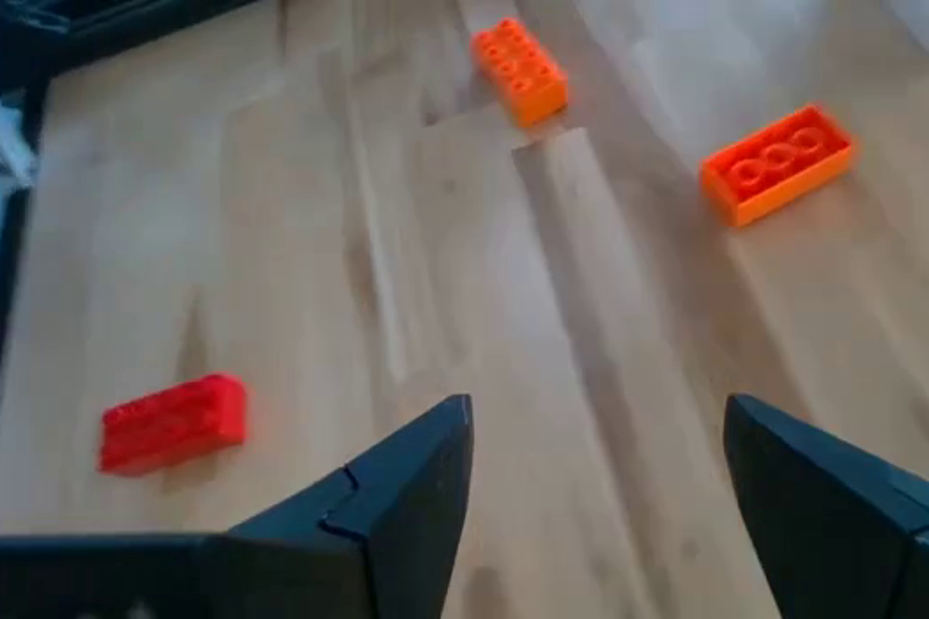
**Going left to right through the image, is the red block at column 168, row 427 the first of the red block at column 168, row 427 and the small orange block at column 774, row 167 you would count?**
yes

**Suppose a bug flipped the camera feed horizontally. Would the small orange block at column 774, row 167 then show up to the left or right of the red block at column 168, row 427?**
left

**Scanning upward from the bottom edge of the image, which of the small orange block at column 774, row 167 or the red block at column 168, row 427 do you hit first?**
the red block

**Scanning the photo bottom row first and moving up, which gets encountered earlier, the small orange block at column 774, row 167 or the red block at column 168, row 427?**
the red block

